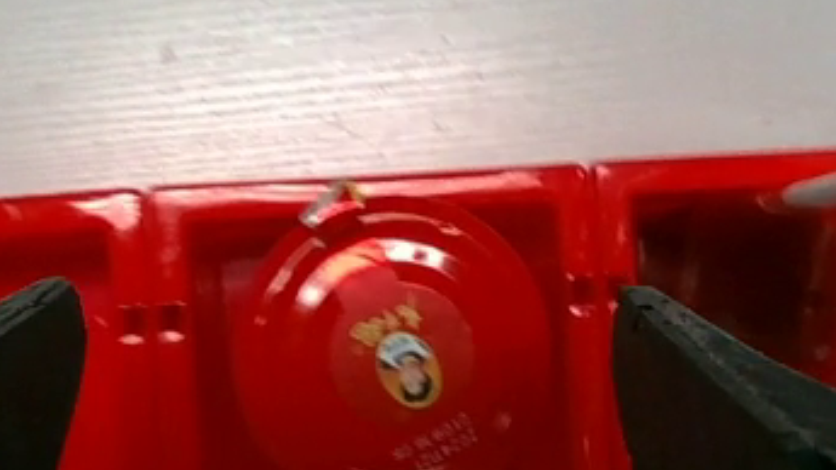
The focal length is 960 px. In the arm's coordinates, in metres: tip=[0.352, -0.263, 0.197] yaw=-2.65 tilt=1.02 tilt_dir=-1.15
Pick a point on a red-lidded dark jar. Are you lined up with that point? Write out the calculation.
Red-lidded dark jar: pixel (391, 357)
Where the gripper would land if lowered straight down: (328, 308)
Error right in the image ≈ 0.013 m
Error up in the image ≈ -0.010 m
Image right, in the arm's axes = (cos(yaw), sin(yaw)) = (cos(-2.65), sin(-2.65)) = (-0.882, -0.472)
Image up, in the arm's axes = (-sin(yaw), cos(yaw)) = (0.472, -0.882)
Move = error right × image right + error up × image up = 0.013 × (-0.882, -0.472) + (-0.010) × (0.472, -0.882) = (-0.016, 0.003) m
Target = tip + move = (0.352, -0.263) + (-0.016, 0.003) = (0.336, -0.260) m
Length of the move = √((-0.016)² + 0.003²) = 0.016 m
Lined up (within 0.02 m)? 0.016 < 0.02, so yes
